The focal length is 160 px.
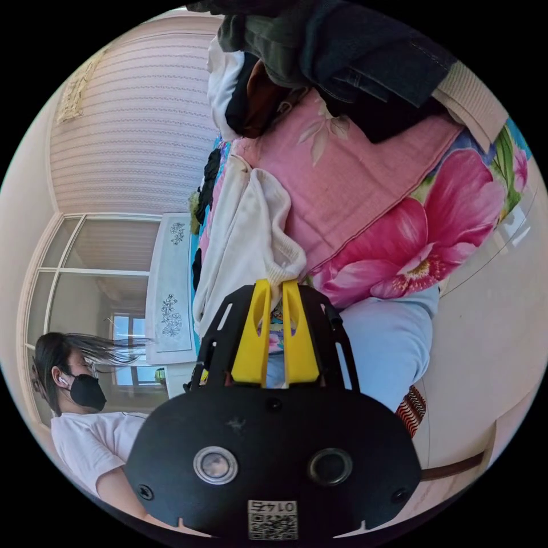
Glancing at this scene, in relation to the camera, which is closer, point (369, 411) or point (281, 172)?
point (369, 411)

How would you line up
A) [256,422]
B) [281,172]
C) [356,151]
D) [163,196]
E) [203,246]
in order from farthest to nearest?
1. [163,196]
2. [203,246]
3. [281,172]
4. [356,151]
5. [256,422]

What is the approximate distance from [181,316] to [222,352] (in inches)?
60.76

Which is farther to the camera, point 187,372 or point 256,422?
point 187,372

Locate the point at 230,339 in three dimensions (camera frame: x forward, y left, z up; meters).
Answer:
(0.073, 0.022, -0.028)

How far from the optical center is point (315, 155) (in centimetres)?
17.2

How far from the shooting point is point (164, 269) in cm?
145.0

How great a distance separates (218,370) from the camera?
0.060 meters

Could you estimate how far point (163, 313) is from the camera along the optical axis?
4.139ft

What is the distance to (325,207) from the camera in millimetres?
173

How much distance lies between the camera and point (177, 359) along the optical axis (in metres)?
1.138

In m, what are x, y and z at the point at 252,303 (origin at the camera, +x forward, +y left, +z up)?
(0.096, 0.014, -0.014)

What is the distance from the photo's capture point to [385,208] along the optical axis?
125 millimetres

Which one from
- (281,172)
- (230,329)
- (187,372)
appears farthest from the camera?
(187,372)

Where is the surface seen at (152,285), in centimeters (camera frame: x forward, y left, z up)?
(132.9, 123.1, -4.1)

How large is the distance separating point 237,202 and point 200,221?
3.045 feet

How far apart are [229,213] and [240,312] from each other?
39.3cm

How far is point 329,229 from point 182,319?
4.993ft

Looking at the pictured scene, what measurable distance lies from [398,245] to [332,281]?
0.082 meters

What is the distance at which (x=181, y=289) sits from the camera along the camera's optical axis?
56.54 inches

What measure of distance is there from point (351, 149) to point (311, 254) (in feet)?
0.452

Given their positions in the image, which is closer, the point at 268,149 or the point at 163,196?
the point at 268,149

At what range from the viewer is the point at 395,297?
164 millimetres
